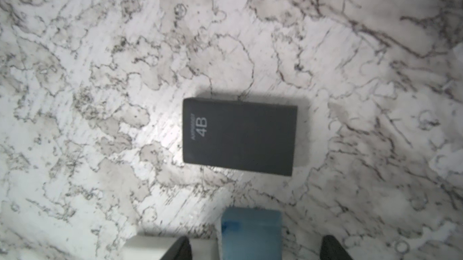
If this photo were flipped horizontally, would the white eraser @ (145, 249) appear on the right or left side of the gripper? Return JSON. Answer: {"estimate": "right"}
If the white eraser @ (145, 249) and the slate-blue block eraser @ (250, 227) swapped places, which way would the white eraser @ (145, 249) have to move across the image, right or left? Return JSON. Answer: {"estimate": "right"}
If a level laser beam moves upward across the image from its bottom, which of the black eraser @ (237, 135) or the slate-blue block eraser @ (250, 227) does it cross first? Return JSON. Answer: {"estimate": "the slate-blue block eraser"}
